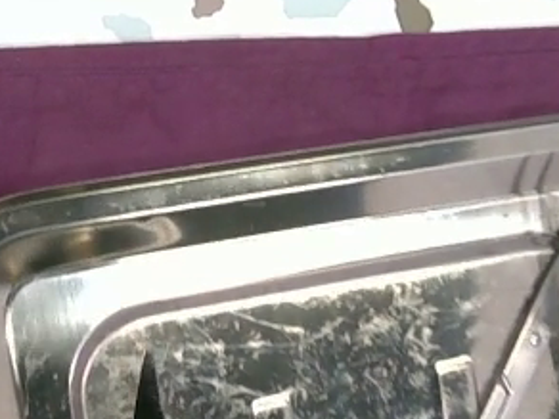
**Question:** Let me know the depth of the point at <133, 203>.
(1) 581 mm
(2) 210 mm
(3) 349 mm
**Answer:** 2

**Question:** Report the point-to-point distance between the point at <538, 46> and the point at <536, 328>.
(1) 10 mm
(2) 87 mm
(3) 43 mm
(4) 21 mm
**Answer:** 2

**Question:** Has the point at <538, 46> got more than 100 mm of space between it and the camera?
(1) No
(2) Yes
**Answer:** 2

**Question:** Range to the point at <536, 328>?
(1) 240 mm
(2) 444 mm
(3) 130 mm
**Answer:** 1

